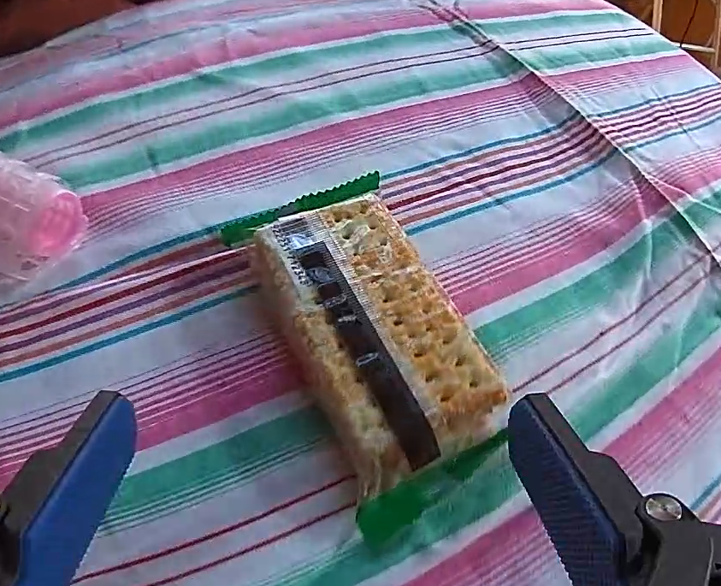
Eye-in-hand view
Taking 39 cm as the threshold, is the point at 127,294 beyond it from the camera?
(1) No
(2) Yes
1

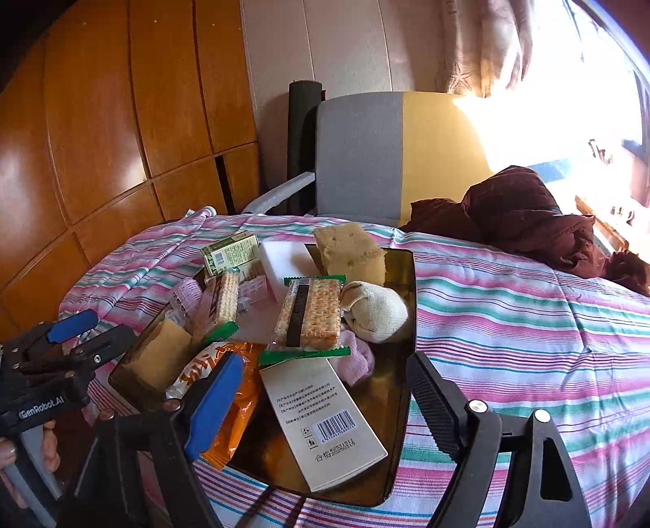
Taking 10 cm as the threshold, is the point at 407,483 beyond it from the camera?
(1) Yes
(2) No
1

